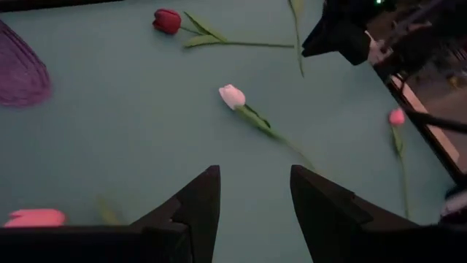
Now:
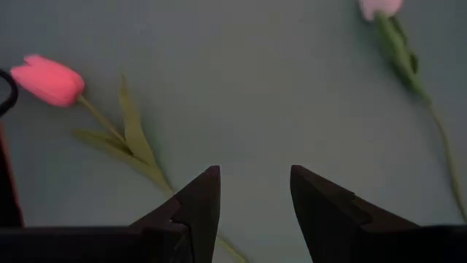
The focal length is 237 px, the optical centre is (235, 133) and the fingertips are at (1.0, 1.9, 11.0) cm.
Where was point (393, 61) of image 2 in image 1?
[256, 125]
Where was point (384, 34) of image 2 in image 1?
[244, 114]
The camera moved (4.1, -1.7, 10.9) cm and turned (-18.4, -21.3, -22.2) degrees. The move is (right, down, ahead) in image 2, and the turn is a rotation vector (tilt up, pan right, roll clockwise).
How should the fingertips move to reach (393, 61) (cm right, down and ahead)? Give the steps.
Match in image 1: (256, 125)
Lens distortion: small, but the shift is too small to rely on once the turn is undone
Depth ~ 24.4 cm
Right of the camera ~ 16.6 cm
Down from the camera ~ -7.6 cm
Offset = (right, down, depth) - fingertips = (16.6, -7.6, 24.4) - (1.0, 1.9, 11.0) = (15.6, -9.5, 13.4) cm
Between the fingers? no
